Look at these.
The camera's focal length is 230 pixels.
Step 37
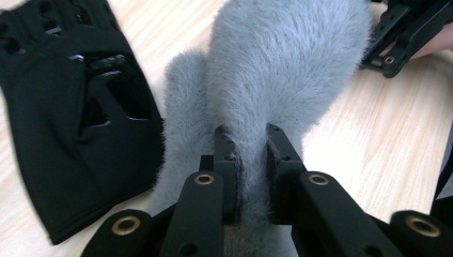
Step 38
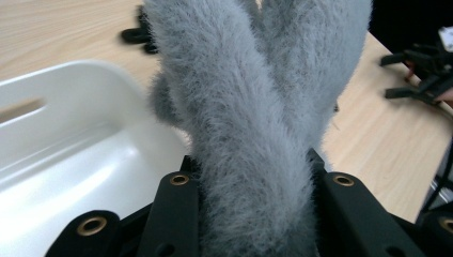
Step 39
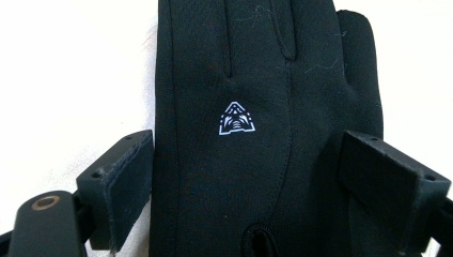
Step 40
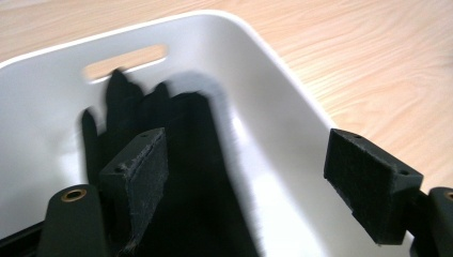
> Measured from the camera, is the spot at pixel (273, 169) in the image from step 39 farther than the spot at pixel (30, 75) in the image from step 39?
no
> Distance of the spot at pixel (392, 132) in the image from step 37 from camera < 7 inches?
no
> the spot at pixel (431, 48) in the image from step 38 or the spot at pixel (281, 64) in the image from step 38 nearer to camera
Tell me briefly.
The spot at pixel (281, 64) in the image from step 38 sits closer.
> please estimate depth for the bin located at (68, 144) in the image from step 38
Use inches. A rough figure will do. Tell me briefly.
The depth is 10 inches.
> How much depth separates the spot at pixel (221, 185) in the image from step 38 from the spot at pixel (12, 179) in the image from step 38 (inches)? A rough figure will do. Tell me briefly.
By about 6 inches.
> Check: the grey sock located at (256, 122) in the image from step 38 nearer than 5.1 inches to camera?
yes
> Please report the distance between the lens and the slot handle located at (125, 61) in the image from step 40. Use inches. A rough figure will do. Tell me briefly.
11 inches or so.
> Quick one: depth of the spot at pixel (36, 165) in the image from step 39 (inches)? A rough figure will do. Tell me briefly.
Somewhere near 4 inches.
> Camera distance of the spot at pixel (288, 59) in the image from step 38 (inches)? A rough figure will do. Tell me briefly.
3 inches, roughly.
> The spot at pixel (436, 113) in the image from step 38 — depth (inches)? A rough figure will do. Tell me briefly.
It's roughly 19 inches from the lens.
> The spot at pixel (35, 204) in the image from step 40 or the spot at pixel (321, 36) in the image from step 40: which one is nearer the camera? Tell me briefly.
The spot at pixel (35, 204) in the image from step 40 is closest.
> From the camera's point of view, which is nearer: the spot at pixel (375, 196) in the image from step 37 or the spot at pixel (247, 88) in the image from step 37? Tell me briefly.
The spot at pixel (247, 88) in the image from step 37 is closest.
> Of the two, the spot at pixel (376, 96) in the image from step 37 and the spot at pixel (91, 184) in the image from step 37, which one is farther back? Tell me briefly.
The farther one is the spot at pixel (376, 96) in the image from step 37.
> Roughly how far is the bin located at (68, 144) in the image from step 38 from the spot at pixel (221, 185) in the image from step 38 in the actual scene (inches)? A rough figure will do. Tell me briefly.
They're about 10 inches apart.
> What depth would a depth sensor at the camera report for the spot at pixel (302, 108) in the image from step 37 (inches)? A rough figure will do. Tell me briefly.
I'd estimate 5 inches.
